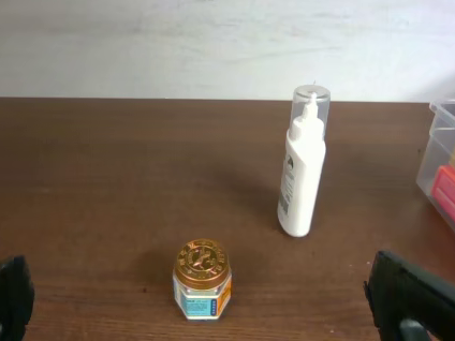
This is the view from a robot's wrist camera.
claw alignment to the small gold-lidded jar seen at x=201, y=277: 0.003 m to the left / 0.118 m down
the white squeeze bottle seen at x=306, y=149 left/right of gripper: right
the small gold-lidded jar seen at x=201, y=277 depth estimate: 0.247 m
tool tip to the white squeeze bottle seen at x=306, y=149 along axis: 0.195 m
